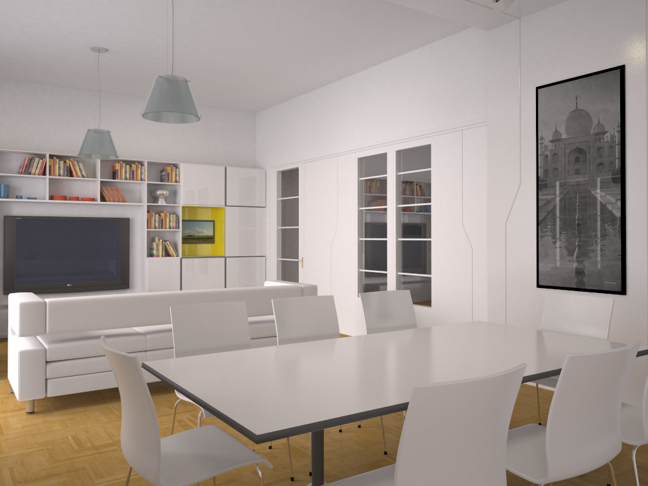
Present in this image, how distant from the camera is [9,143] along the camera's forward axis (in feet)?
25.4

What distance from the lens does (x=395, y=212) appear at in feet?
22.3

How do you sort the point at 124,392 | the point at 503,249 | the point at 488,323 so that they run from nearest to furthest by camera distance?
the point at 124,392, the point at 488,323, the point at 503,249

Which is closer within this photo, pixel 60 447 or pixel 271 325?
pixel 60 447

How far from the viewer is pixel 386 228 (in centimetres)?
699

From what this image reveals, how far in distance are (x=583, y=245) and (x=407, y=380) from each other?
9.52 ft

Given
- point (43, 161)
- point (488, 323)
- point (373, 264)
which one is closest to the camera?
point (488, 323)

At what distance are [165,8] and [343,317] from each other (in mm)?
4403

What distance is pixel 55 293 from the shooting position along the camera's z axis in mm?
7979

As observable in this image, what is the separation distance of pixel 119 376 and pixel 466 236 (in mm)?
4444

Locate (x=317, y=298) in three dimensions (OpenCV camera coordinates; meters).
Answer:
(-0.04, 0.45, 3.79)

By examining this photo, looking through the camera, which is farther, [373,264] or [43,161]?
[43,161]

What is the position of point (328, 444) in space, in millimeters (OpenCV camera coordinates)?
(30, 1362, 3582)

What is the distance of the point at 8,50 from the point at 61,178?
185 cm

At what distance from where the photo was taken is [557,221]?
4790 mm

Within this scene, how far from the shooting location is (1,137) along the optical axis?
303 inches

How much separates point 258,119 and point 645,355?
723 centimetres

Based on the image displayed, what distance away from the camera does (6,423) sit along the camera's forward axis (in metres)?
4.00

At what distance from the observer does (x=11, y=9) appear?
5.37 meters

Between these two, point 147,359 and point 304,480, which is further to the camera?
point 147,359

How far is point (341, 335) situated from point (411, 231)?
185cm

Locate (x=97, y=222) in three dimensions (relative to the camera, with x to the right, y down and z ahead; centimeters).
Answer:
(-332, -13, 823)

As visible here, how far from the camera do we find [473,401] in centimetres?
161
